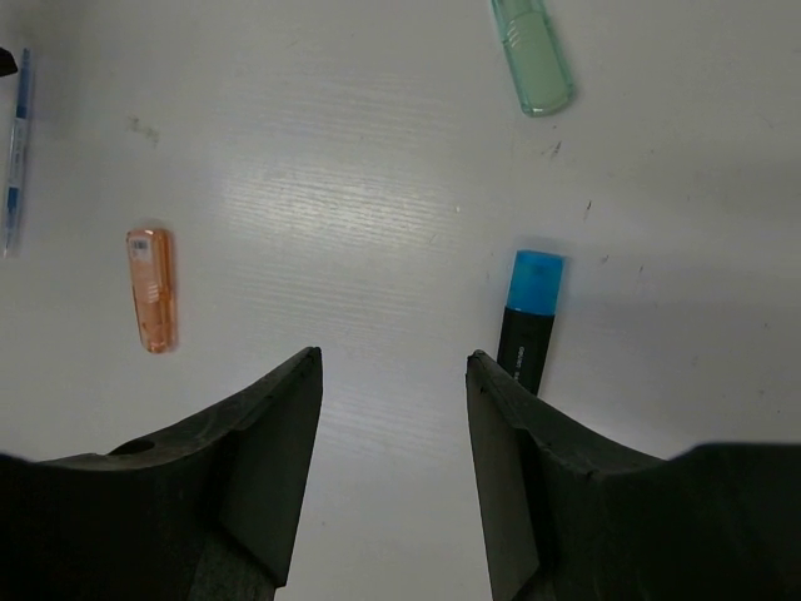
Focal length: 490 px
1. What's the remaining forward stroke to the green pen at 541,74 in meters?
0.169m.
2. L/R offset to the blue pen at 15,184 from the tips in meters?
Left: 0.280m.
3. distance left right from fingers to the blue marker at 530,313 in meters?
Right: 0.070m.
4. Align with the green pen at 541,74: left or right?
Right.
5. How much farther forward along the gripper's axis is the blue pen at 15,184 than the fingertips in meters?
0.203m.
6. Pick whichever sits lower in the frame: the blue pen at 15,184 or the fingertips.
The fingertips.
